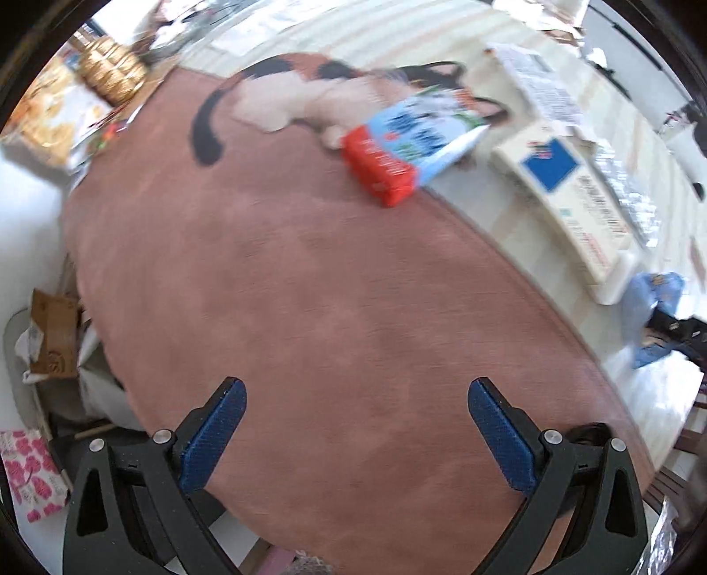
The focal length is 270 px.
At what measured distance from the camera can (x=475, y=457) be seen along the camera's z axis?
0.482 feet

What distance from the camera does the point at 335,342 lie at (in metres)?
0.165

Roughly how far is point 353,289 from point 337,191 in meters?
0.069

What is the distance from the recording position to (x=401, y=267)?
164 mm

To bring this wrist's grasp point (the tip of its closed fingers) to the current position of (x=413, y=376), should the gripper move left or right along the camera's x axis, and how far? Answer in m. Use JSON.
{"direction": "right", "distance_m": 0.036}

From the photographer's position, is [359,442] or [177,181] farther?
[177,181]

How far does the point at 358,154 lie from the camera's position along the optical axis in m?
0.144

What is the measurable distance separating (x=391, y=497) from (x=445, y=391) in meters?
0.086

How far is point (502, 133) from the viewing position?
0.164 m

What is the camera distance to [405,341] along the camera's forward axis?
160mm

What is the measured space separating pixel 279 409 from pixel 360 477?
0.072 meters

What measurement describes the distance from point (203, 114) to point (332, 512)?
37.9cm

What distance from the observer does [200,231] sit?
0.607 ft

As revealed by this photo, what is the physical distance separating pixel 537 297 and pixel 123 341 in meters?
0.346

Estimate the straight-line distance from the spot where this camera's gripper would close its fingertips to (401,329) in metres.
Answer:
0.045

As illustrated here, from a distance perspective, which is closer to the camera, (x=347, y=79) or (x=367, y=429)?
(x=367, y=429)

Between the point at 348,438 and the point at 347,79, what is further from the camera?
the point at 347,79

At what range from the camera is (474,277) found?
15.9 cm

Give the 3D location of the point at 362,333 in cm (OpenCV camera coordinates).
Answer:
(0.5, 2.0, 16.4)

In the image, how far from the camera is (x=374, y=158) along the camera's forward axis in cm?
14.1

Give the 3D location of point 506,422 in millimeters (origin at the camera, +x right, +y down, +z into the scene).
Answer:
(49, 40, 72)

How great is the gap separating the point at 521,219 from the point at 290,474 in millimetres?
241

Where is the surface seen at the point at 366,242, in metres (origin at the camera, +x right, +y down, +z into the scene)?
(0.007, -0.036, 0.168)

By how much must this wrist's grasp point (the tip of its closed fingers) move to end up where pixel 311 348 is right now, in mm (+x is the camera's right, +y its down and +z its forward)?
(-26, -5, 36)

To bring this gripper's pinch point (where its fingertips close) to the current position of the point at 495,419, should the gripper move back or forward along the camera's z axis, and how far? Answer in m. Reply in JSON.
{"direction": "back", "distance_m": 0.051}
